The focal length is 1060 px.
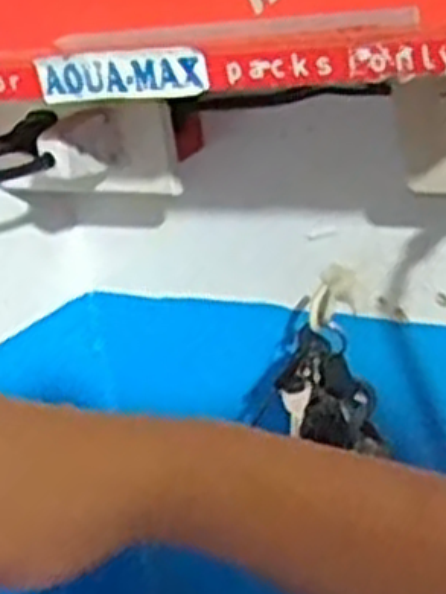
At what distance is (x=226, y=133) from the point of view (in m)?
0.59

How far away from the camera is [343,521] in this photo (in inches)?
13.14

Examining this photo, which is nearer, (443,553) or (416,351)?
(443,553)

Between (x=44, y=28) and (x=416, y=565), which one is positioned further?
(x=44, y=28)

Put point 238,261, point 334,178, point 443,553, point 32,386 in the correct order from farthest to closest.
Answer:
point 32,386
point 238,261
point 334,178
point 443,553

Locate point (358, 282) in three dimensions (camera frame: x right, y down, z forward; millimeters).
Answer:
(74, -8, 584)

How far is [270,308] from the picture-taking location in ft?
2.06

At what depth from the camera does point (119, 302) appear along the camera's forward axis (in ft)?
2.25

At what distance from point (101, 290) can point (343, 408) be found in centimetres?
19.6

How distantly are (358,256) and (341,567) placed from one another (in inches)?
10.43

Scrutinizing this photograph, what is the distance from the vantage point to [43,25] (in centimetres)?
51.2

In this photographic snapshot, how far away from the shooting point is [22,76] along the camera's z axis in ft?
1.57

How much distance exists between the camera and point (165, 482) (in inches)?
13.29

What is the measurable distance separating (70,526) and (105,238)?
35.8 centimetres

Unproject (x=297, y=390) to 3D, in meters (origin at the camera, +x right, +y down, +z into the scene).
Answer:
(0.040, 0.049, 0.571)

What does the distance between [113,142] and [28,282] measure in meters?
0.14

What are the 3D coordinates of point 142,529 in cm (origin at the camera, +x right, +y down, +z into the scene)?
(-2.4, 7.0, 33.6)

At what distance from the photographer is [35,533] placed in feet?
1.06

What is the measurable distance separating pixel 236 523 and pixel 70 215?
0.38 metres

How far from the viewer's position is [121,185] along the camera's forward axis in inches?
22.65

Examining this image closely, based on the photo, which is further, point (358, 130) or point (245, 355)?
point (245, 355)

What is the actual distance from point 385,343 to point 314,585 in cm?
26.3

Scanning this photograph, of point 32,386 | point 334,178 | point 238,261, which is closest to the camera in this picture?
point 334,178
